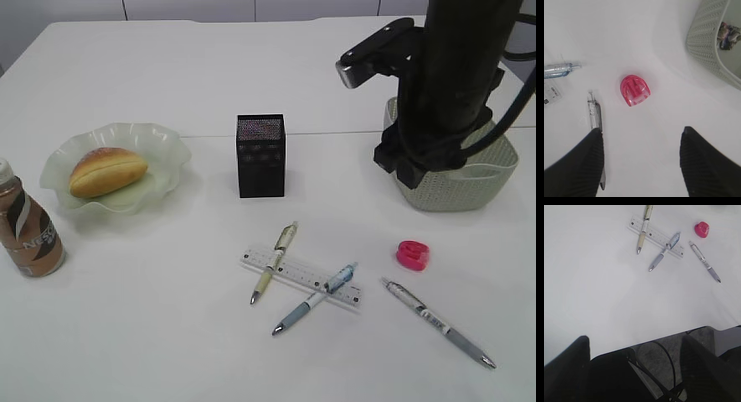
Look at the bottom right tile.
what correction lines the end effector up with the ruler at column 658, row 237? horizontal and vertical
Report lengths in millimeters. Right 61 mm, up 30 mm.
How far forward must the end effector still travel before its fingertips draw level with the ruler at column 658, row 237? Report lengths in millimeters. 425 mm.
